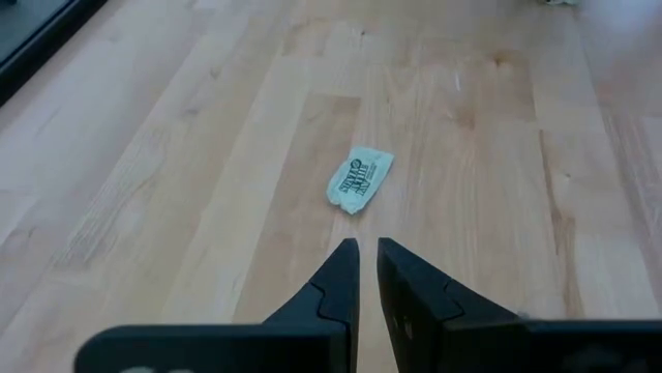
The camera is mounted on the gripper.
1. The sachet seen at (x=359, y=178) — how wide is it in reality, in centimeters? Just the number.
3.2
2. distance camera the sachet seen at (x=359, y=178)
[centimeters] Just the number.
23.9
